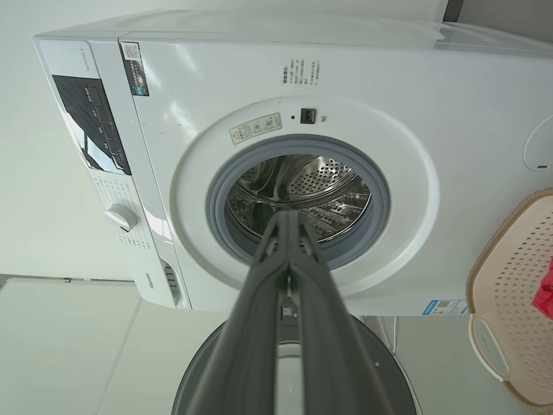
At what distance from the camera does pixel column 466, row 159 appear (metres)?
0.438 m.
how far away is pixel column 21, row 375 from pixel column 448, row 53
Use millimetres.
1909 mm.
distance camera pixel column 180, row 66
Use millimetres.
366 mm.
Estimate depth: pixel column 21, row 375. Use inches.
49.8 in.
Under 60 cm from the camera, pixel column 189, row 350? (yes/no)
No.
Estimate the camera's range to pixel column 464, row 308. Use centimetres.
70.6 cm.
